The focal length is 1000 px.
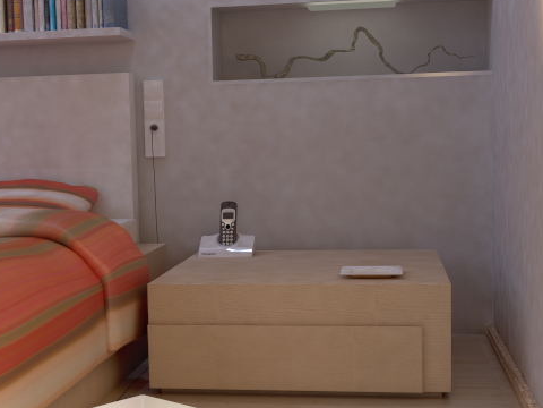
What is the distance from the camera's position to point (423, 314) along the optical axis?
9.21 ft

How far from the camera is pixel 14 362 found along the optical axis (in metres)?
1.98

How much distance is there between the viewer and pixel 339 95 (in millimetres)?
3723

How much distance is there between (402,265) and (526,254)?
487 millimetres

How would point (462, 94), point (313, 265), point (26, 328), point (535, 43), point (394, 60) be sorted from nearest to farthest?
point (26, 328) → point (535, 43) → point (313, 265) → point (462, 94) → point (394, 60)

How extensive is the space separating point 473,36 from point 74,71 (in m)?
1.54

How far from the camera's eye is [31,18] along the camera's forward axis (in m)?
3.61

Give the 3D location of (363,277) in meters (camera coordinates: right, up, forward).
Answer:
(0.27, -0.21, 2.93)

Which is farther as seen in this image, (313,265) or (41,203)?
(41,203)

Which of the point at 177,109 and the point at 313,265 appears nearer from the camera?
the point at 313,265

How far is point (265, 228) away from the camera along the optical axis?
3.79m

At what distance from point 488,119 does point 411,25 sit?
545 millimetres

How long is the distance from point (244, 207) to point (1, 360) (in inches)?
76.1

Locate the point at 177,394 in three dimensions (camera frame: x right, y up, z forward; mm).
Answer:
(-276, -558, 2903)

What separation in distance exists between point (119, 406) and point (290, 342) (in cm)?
130

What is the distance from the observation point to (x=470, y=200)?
370 cm

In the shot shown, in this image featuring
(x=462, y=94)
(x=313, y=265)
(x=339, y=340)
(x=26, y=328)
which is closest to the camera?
(x=26, y=328)

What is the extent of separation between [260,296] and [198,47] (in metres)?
1.27

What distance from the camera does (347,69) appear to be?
4.01 meters

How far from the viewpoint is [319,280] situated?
2.90 m

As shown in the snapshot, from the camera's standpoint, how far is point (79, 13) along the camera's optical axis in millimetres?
3607

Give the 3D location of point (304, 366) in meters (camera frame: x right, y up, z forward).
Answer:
(0.09, -0.46, 2.84)

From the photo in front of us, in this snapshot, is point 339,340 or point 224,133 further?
point 224,133
